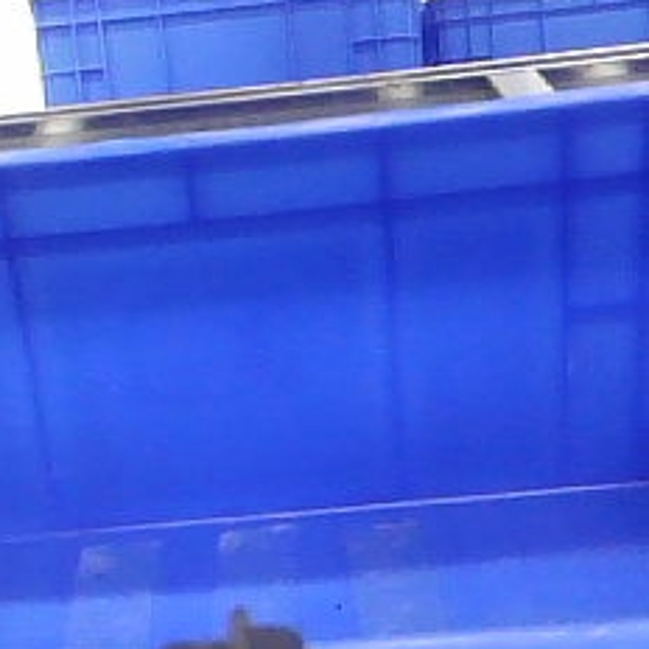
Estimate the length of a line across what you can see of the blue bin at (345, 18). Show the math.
Real span ≈ 43.3 cm
Opposite edges: (40, 54), (418, 12)
Span in the image = √((418 − 40)² + (54 − 12)²) = 380 px
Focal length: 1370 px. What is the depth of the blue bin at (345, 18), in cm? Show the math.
Depth = focal length × real span ÷ span in the image = 1370 × 43.3 ÷ 380 = 156.1 cm
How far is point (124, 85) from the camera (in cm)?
159.0
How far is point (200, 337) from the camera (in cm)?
52.4
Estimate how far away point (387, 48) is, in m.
1.573
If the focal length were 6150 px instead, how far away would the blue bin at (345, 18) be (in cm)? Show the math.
Depth = focal length × real span ÷ span in the image = 6150 × 43.3 ÷ 380 = 700.8 cm
